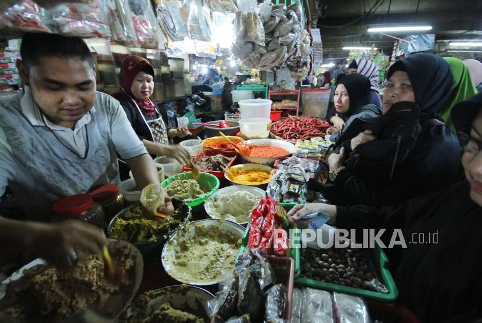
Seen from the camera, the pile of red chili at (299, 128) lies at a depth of 215.1 cm.
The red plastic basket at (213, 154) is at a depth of 167.4 cm.
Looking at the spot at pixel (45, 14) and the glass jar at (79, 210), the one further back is the glass jar at (79, 210).
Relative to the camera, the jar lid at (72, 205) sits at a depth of 70.5 cm.
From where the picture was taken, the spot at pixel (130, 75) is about 150.3 cm away.
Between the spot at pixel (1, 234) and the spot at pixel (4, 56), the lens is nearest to the spot at pixel (1, 234).
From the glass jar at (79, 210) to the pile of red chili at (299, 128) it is 175.6 cm.
